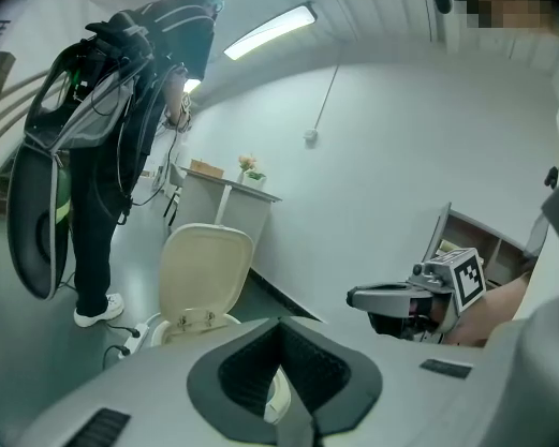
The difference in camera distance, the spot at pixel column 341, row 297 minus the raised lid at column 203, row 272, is 678 millimeters.
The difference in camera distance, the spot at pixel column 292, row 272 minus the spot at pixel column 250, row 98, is -730 millimeters.
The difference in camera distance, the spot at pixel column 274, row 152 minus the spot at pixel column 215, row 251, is 1218 millimeters.
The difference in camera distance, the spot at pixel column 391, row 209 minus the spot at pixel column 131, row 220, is -739 millimeters.
